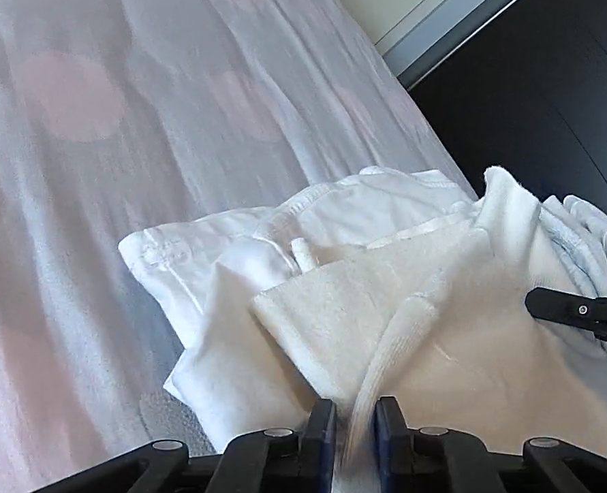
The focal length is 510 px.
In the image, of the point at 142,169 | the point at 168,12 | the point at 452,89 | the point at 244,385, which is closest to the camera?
the point at 244,385

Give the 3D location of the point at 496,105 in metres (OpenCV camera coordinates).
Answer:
(0.611, -0.466, 1.520)

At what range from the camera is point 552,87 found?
138.5 cm

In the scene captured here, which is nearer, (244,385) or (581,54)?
(244,385)

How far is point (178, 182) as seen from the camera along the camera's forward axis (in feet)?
0.921

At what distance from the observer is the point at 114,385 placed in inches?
7.62

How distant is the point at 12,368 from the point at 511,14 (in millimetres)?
1705

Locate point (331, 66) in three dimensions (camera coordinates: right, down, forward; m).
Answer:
(0.028, -0.200, 0.538)

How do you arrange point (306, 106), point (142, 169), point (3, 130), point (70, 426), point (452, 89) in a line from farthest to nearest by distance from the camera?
point (452, 89) > point (306, 106) > point (142, 169) > point (3, 130) > point (70, 426)

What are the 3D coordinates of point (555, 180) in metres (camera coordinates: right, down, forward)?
(0.757, -0.212, 1.400)

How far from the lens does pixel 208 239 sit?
0.208 m

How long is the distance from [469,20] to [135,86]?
151.8cm

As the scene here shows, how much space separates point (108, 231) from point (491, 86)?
5.102 feet

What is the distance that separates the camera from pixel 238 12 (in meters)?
0.468

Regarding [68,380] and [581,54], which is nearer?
[68,380]

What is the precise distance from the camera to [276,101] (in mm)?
411

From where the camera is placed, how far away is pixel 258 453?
0.091 meters

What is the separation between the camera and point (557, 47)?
135.6 cm

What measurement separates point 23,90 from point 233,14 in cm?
27.4

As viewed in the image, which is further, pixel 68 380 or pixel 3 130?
pixel 3 130

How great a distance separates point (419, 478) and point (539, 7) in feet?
5.545

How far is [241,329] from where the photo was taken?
163 mm

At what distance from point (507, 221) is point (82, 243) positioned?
0.230 metres
